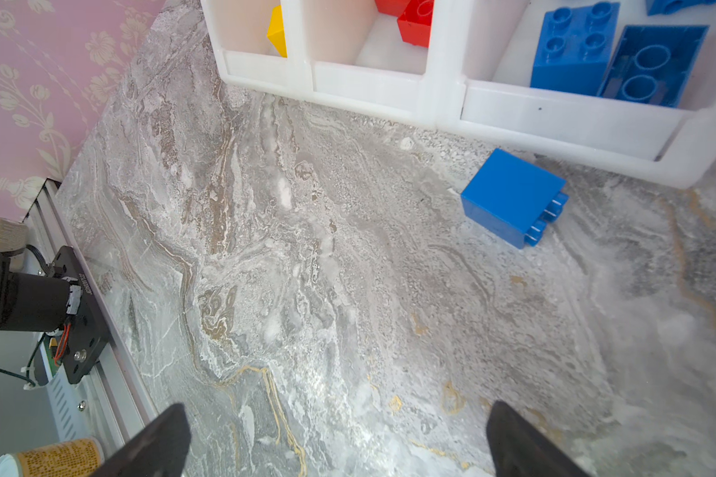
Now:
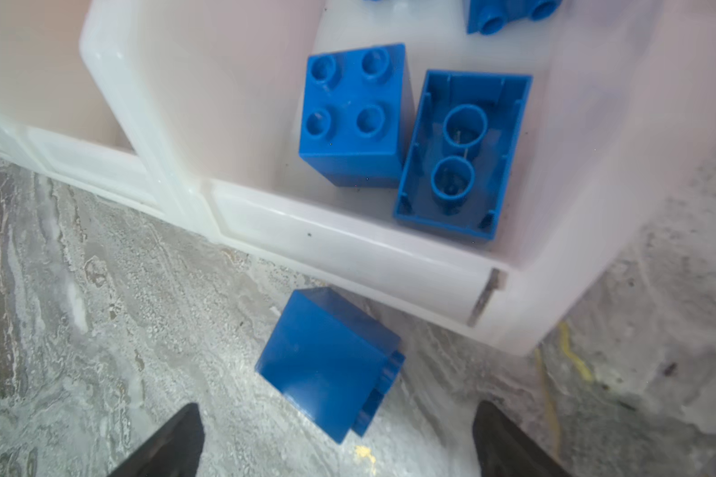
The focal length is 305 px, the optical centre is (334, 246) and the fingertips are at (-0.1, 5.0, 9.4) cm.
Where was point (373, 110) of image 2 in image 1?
[598, 34]
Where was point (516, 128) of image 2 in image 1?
[695, 54]
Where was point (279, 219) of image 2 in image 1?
[519, 100]
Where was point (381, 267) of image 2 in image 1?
[592, 126]
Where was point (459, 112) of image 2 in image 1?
[647, 49]
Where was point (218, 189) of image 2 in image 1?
[473, 85]
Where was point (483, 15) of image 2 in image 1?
out of view
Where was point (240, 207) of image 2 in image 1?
[488, 95]
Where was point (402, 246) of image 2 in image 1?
[617, 108]
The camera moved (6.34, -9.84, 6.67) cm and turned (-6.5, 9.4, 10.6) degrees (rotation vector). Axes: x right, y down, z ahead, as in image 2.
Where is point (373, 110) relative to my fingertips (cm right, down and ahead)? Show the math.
In image 1: (598, 34)
Lens distortion: small, but non-square pixels can throw off triangulation
Depth ≈ 8.7 cm
Right of the camera ≈ 1.1 cm
Down from the camera ≈ -3.7 cm
From the fingertips = (right, down, depth) - fingertips = (1.1, -3.7, 8.7) - (-0.1, 5.0, 9.4) = (1.2, -8.7, -0.7) cm
Would closing now pinch that exact spot? no
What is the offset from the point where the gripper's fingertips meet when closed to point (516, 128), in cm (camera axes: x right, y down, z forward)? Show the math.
In image 1: (695, 54)
Lens distortion: small, but non-square pixels can throw off triangulation
Depth ≈ 9.2 cm
Right of the camera ≈ 5.5 cm
Down from the camera ≈ -3.3 cm
From the fingertips = (right, down, depth) - fingertips = (5.5, -3.3, 9.2) - (-0.1, 5.0, 9.4) = (5.6, -8.3, -0.2) cm
Would closing now pinch that exact spot? no
